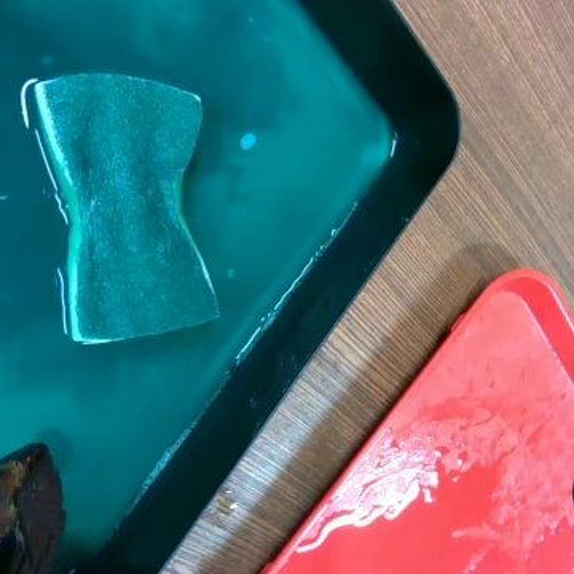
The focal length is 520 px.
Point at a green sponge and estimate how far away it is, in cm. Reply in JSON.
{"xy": [117, 121], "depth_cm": 17.1}
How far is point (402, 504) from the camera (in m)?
0.295
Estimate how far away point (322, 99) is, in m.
0.239
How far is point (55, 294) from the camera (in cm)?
19.3
